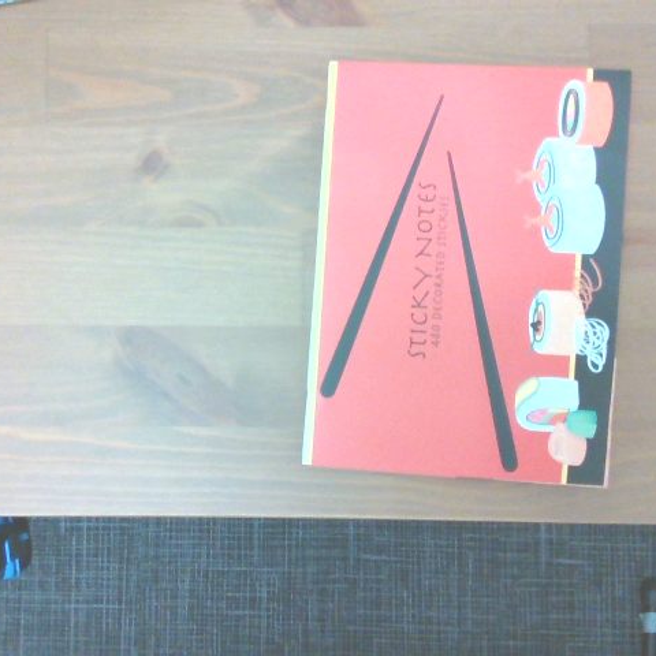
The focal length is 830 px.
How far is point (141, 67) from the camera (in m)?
0.376
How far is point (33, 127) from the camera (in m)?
0.377
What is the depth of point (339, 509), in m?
0.368
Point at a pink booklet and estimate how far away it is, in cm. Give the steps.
Location: (461, 274)
Edge pixels: (454, 476), (482, 65)
Size in pixels = √((482 − 454)² + (476 − 65)²) = 412 px
True size ≈ 18.0 cm
Distance from the camera = focal length × true size / size in pixels = 830 × 18.0 / 412 = 36.3 cm
